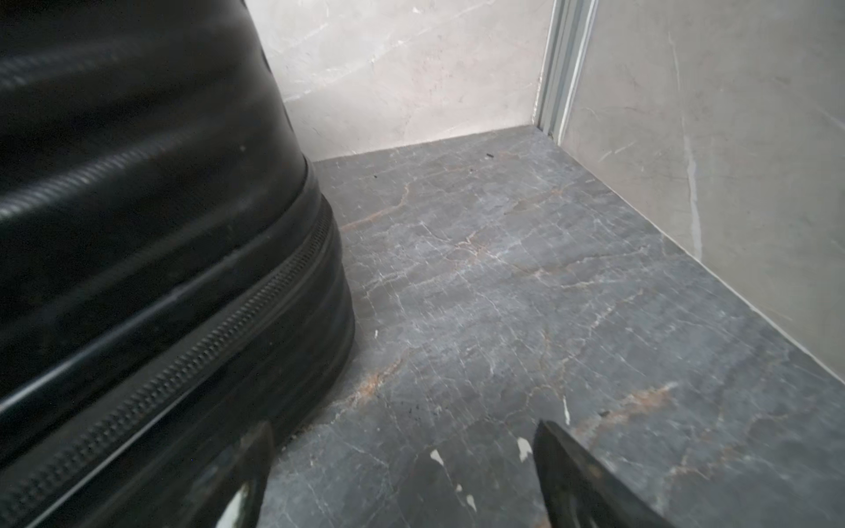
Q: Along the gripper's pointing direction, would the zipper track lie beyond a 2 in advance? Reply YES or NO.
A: NO
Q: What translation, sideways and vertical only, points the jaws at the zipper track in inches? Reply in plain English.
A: Needs 2.8 in to the left and 0.6 in up to point at the zipper track.
